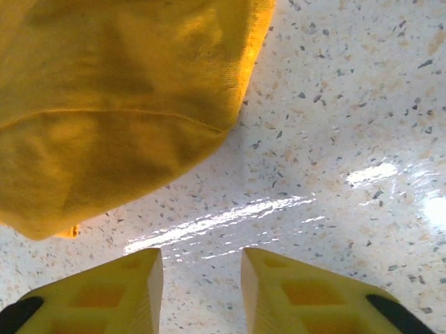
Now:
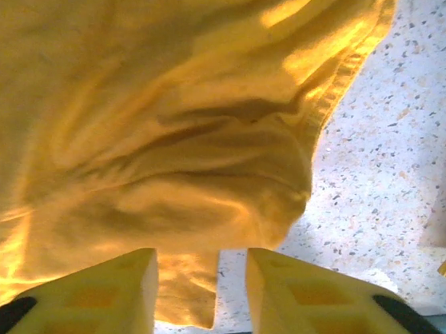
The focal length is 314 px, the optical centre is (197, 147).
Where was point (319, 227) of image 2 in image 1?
[368, 244]
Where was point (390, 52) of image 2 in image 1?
out of view
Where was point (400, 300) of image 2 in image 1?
on the gripper
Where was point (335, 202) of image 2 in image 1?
[379, 202]
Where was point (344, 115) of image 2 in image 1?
[340, 72]
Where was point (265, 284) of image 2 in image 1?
on the gripper
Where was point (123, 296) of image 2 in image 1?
on the gripper
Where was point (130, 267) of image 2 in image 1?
on the gripper
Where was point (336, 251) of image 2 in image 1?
[413, 279]
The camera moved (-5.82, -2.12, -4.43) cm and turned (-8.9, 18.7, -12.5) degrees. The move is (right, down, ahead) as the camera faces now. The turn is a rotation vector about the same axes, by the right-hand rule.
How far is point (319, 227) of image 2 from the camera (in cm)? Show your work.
Match in image 1: (368, 244)
Lens distortion: small
With the camera's turn undone = (368, 244) rotated by (8.9, -18.7, 12.5) degrees = (232, 205)
Parallax in x = 232 - 319 = -87 px
Pixels from centre = 232 - 197 = 35 px
Depth = (focal length * move right - pixels from centre * move ahead) / parallax = (314 * (-5.82) - 35 * (-4.43)) / (-87) = (-1827.48 - (-155.05)) / (-87) = -1672.43 / (-87) = 19.2 cm
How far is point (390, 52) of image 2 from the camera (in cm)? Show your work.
Match in image 1: out of view, so can't triangulate
Estimated depth ≈ 15.5 cm
